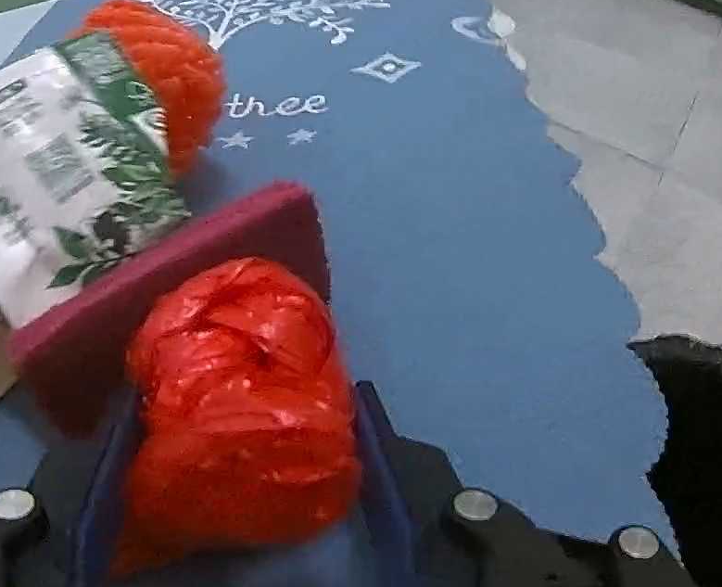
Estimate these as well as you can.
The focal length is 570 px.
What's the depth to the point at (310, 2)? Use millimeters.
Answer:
331 mm
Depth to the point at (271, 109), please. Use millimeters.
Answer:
243 mm
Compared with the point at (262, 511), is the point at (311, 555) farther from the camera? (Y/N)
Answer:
Y
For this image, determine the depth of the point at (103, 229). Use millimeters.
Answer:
129 mm
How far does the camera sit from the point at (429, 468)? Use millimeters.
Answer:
93 mm
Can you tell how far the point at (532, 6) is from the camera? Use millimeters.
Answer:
1532 mm
